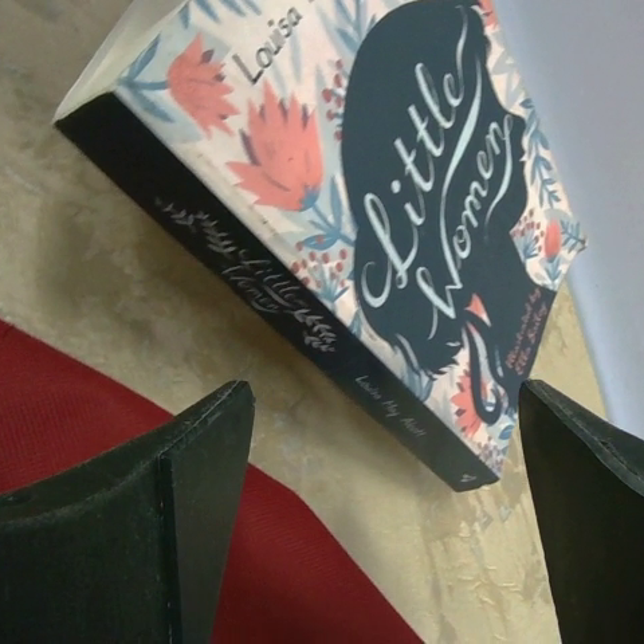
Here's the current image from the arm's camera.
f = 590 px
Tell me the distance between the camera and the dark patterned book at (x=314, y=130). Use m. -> 0.145
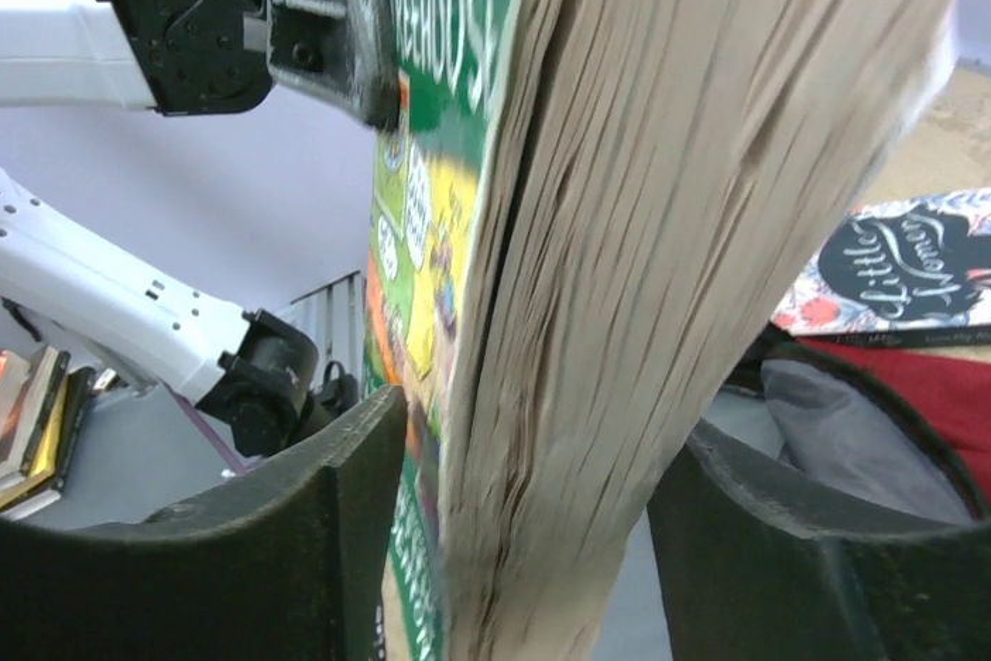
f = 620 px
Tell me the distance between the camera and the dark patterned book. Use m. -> 0.433
